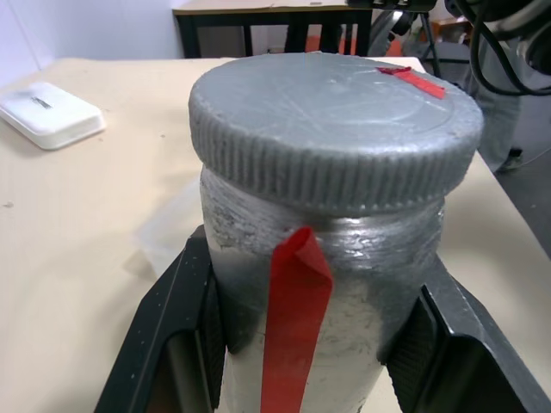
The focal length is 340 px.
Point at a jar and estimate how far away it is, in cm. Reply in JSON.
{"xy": [344, 335], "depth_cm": 6.0}
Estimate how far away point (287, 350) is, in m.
0.061
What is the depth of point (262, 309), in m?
0.061
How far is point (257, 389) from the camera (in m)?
0.073
